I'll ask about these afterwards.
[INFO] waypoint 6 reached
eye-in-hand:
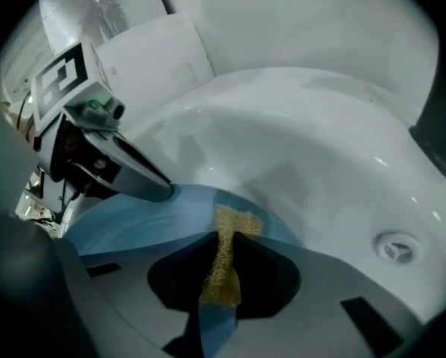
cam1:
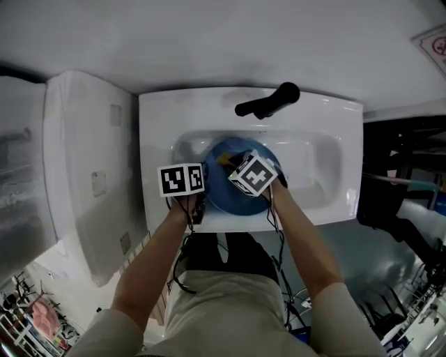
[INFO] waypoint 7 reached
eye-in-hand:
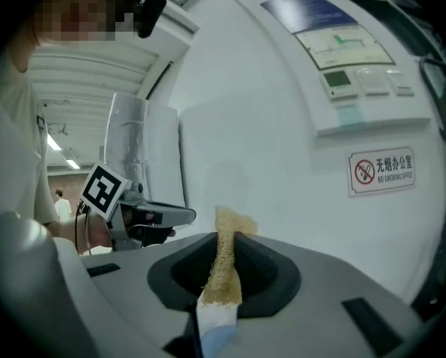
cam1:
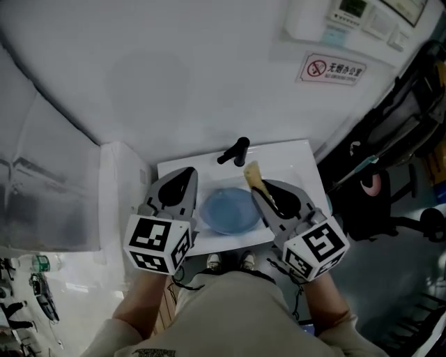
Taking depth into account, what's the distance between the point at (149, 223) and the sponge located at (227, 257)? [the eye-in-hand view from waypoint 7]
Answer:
About 125mm, straight-line.
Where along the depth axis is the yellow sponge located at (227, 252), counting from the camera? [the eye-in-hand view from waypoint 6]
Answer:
It's about 100mm away.
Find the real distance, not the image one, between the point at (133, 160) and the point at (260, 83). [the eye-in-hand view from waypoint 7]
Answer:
My estimate is 576mm.
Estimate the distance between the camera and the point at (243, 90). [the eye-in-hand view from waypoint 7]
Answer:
It's 370mm away.
